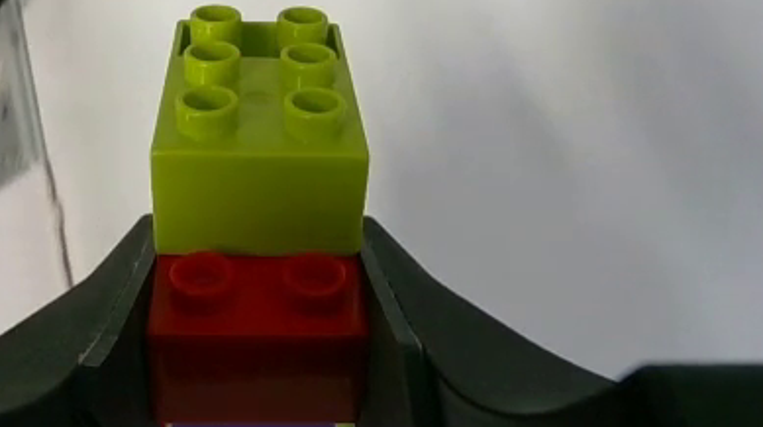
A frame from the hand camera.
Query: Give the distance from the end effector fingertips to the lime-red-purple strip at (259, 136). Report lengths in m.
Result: 0.037
